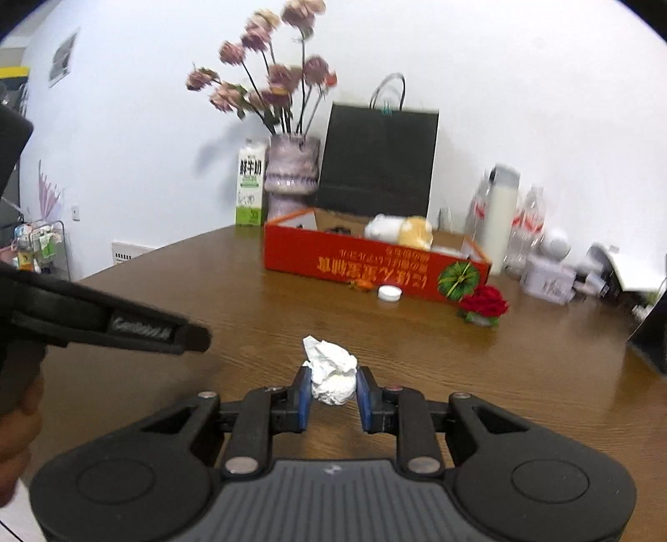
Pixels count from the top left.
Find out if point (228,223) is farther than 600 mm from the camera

yes

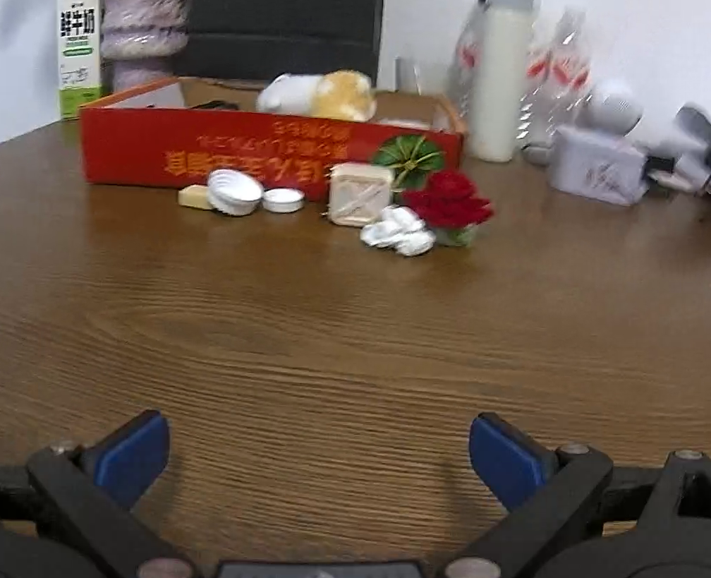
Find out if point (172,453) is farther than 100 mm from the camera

yes

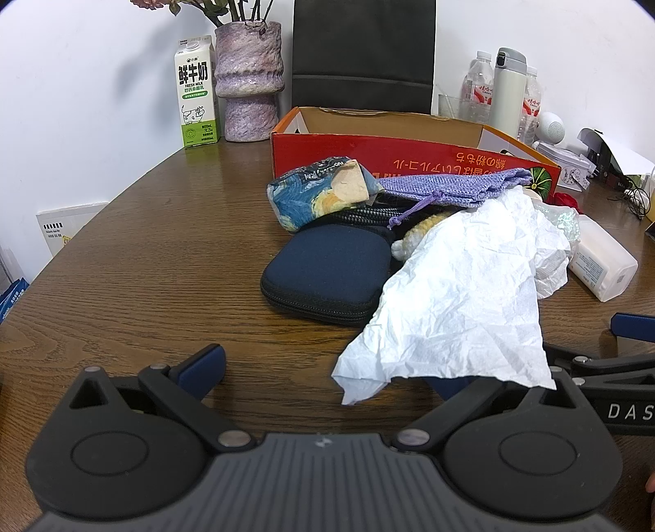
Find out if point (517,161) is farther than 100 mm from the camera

yes

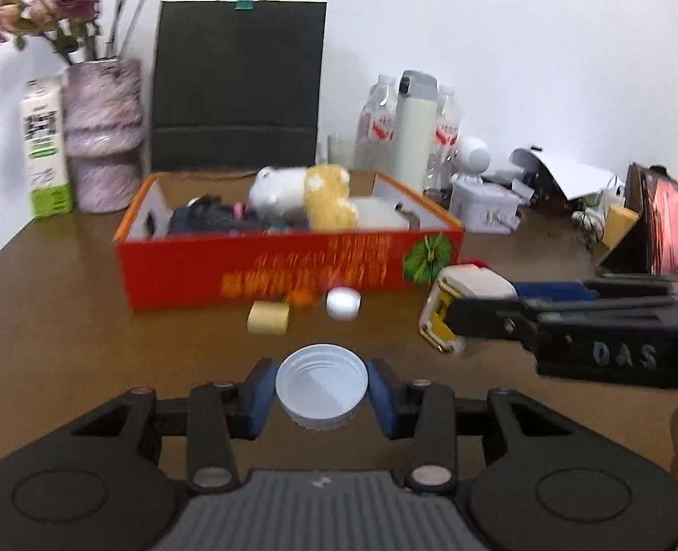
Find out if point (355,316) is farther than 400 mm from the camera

no

